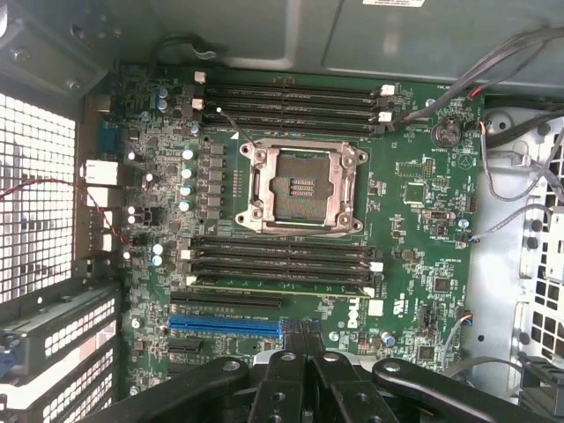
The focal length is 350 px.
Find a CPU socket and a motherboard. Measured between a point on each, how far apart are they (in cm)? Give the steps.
CPU socket: pixel (302, 180), depth ≈ 28.0 cm
Motherboard: pixel (278, 209), depth ≈ 28.1 cm
Offset across the image ≈ 3.0 cm
Depth offset = 28.1 − 28.0 = 0.1 cm
Distance = √(offset across the image² + depth offset²) = √(3.0² + 0.1²) = 3.0 cm
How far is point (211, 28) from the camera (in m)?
0.23
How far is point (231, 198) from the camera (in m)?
0.28
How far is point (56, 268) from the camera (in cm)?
23.3
